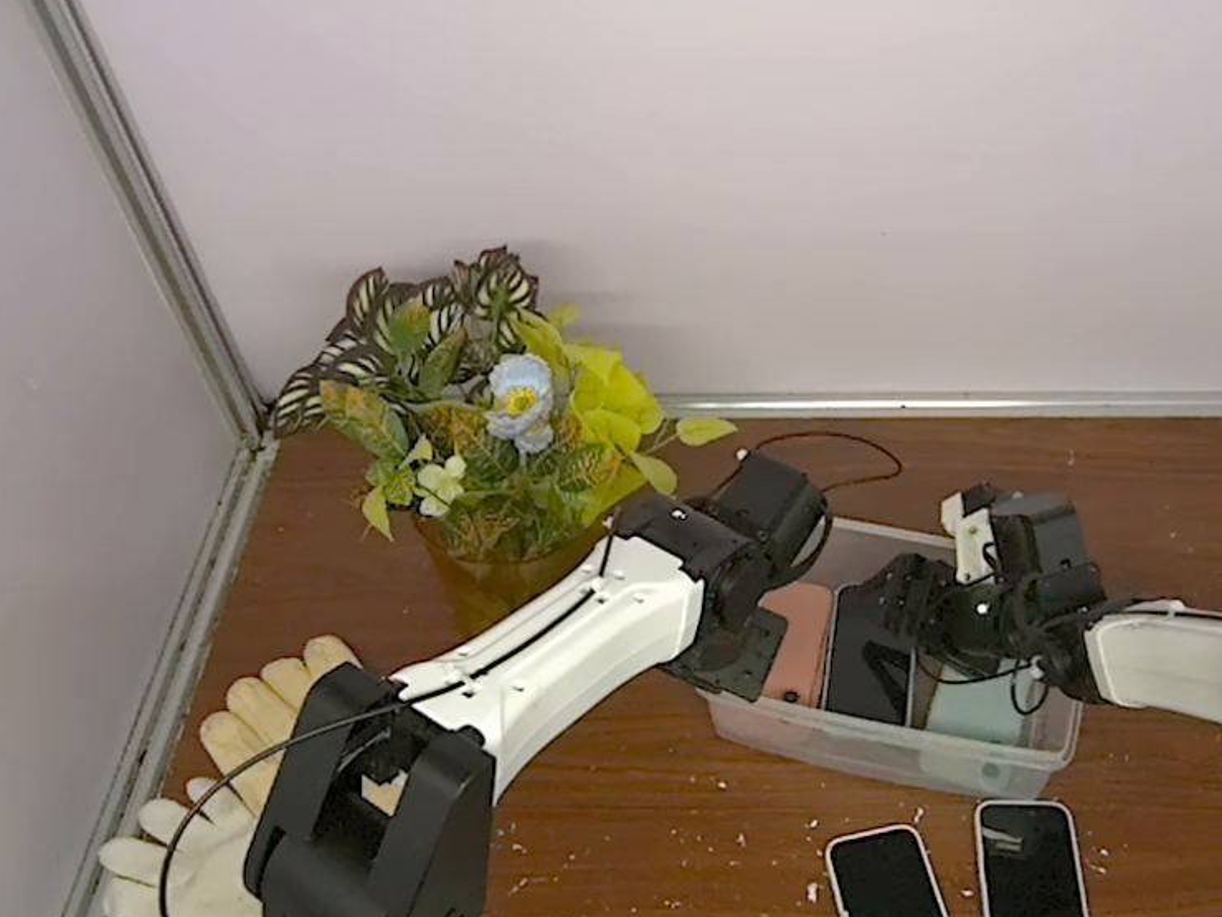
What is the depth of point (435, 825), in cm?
49.3
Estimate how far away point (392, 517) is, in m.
0.860
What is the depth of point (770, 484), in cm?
75.4
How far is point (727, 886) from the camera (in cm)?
91.7
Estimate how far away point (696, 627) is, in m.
0.666
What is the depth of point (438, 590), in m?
1.013
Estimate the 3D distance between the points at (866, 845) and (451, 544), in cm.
39.2
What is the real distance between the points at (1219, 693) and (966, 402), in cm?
68.1
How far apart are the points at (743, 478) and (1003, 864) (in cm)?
38.3
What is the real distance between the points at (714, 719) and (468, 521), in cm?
25.7
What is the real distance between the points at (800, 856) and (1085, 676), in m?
0.286
